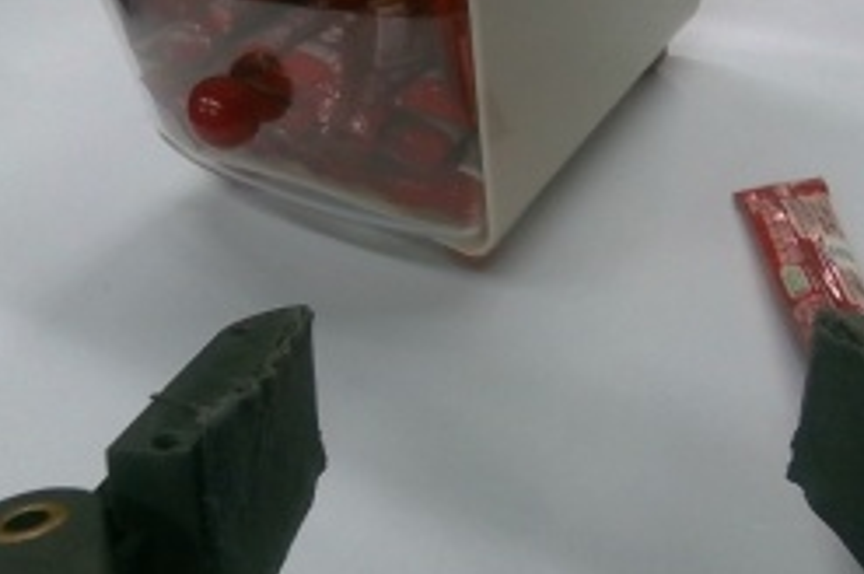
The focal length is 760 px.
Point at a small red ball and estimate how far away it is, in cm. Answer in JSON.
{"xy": [218, 106], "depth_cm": 17.8}
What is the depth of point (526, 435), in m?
0.177
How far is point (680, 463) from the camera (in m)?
0.169
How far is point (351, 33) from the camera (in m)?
0.170
